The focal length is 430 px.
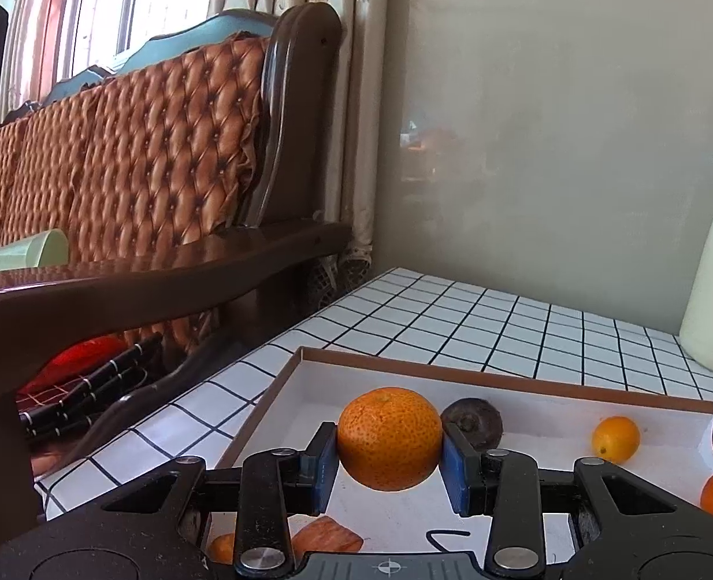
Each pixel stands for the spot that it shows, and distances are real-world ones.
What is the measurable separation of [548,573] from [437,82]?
0.65m

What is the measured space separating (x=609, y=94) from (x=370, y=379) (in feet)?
1.68

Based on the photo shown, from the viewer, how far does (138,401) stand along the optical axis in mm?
421

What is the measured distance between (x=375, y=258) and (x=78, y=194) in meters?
0.61

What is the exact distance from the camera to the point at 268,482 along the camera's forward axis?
0.08m

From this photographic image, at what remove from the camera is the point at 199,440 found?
0.854 ft

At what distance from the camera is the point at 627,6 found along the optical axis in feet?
1.39

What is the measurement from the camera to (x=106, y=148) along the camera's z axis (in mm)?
685

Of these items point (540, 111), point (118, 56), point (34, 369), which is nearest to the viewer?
point (34, 369)

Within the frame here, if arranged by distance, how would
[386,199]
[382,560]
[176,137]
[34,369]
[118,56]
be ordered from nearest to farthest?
[382,560], [34,369], [176,137], [386,199], [118,56]

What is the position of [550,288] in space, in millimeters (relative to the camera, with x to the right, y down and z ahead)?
(281, -5, 585)

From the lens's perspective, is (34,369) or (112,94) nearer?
(34,369)

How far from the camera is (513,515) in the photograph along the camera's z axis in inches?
2.69

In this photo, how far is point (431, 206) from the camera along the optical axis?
0.65 m

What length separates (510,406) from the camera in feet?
0.90

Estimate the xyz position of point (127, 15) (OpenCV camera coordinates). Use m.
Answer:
(-0.729, -0.872, 1.016)

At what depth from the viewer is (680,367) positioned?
390mm

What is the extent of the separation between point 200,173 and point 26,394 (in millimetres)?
389

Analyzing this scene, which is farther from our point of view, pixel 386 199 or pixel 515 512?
pixel 386 199

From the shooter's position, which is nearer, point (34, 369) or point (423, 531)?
point (423, 531)

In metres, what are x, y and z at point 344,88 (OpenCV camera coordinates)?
(-0.022, -0.304, 0.604)

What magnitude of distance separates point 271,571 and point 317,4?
64.3 cm

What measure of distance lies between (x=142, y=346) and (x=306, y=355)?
35.4 centimetres
